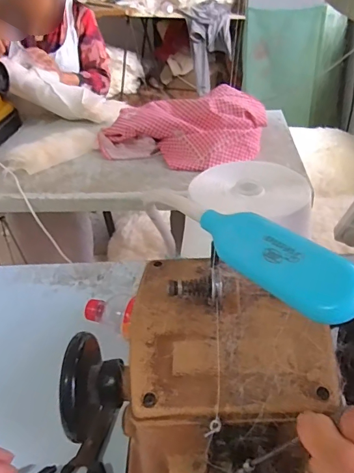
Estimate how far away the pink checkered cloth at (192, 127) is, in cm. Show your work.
Endpoints: (101, 153), (266, 114)
Actual size: about 43.2 cm
Size in the image = sqrt((266 - 101)^2 + (153 - 114)^2) = 170 px
Focal length: about 410 px
Depth = focal length * actual size / size in the image = 410 * 43.2 / 170 = 104.2 cm
